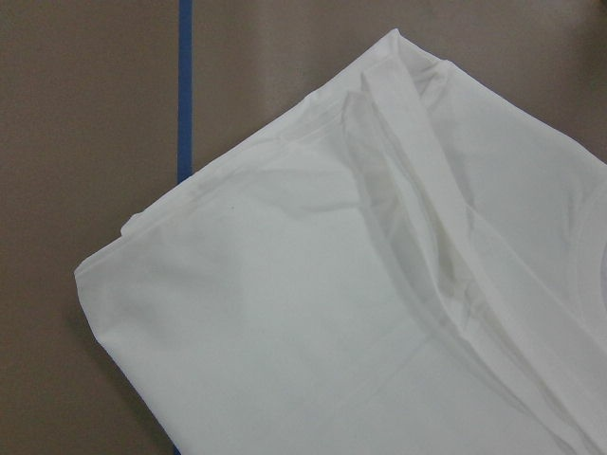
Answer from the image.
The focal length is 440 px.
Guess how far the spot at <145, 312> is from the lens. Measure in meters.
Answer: about 0.278 m
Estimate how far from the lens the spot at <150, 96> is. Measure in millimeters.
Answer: about 317 mm
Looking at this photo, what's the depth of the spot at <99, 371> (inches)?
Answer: about 10.5 in
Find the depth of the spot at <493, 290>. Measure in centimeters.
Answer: about 30.5 cm
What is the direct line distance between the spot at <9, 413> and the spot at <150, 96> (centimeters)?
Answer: about 22.1 cm
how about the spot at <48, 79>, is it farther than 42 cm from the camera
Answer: no
